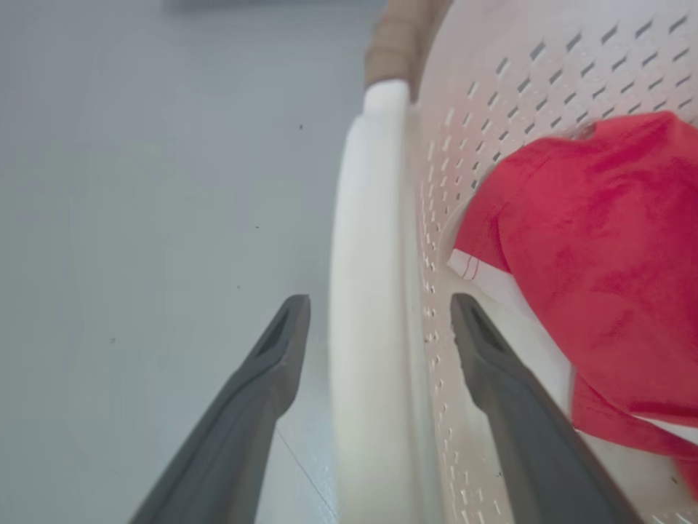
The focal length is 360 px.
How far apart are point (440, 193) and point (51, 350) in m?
0.266

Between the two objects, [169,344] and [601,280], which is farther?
[169,344]

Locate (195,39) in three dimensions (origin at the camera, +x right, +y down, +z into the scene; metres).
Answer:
(-0.106, -0.154, 0.248)

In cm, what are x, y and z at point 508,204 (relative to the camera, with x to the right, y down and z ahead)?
(8.4, -3.1, 17.9)

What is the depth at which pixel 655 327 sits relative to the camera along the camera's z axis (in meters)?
0.144

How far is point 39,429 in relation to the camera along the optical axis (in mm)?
242

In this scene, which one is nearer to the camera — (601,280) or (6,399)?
(601,280)

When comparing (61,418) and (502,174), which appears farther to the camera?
(61,418)

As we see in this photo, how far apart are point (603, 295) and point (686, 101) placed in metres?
0.095

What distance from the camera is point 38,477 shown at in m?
0.239

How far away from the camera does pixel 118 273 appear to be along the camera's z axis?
242mm

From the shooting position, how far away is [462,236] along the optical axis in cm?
18.9

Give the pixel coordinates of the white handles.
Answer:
(366, 255)

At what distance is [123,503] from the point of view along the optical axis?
0.227 meters

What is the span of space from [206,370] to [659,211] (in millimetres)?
261

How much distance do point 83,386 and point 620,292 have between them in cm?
31.6

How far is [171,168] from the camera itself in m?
0.241

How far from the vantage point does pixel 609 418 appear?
15.9cm
